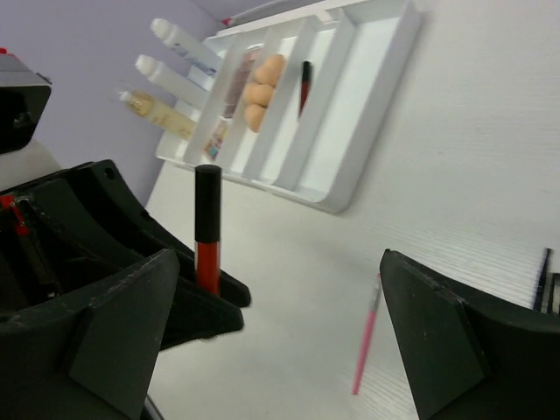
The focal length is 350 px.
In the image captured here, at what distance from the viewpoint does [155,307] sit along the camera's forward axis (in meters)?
0.124

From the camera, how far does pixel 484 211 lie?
30.1 cm

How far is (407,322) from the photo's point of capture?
11.8cm

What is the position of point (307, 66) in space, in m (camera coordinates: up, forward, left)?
(0.209, 0.507, -0.045)

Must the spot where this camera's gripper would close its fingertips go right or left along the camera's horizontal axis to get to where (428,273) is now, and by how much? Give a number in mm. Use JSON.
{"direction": "right", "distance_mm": 48}

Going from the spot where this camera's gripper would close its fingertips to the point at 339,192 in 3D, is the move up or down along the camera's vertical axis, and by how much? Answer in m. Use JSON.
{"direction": "up", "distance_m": 0.039}

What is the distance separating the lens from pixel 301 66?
20.65 inches

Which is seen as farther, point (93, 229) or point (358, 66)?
point (358, 66)

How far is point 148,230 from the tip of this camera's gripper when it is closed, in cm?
8.8

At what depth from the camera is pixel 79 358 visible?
78 millimetres

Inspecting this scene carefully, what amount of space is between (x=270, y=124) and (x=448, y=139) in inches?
10.02

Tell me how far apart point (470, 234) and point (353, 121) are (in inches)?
7.84

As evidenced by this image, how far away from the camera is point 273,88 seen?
21.01 inches

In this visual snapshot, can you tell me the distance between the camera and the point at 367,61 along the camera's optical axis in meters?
0.445

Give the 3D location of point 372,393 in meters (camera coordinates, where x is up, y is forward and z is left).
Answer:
(-0.171, 0.316, -0.088)

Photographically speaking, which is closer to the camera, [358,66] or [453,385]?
[453,385]

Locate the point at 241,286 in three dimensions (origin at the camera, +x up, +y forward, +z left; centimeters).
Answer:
(-4.5, 20.1, 2.1)

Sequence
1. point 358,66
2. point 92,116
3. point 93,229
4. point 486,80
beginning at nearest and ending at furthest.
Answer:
point 93,229, point 486,80, point 358,66, point 92,116

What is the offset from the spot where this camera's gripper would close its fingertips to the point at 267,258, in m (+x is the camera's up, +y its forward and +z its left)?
(-0.045, 0.310, 0.013)

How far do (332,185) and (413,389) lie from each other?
0.888ft

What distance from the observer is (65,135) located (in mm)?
659

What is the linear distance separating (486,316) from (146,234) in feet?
0.557

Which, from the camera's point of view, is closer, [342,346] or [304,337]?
[342,346]

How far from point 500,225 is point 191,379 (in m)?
0.433

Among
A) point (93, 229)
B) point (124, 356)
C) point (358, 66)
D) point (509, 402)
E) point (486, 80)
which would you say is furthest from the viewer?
point (358, 66)

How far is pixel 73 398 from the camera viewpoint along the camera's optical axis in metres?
0.076

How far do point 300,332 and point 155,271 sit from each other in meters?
0.298
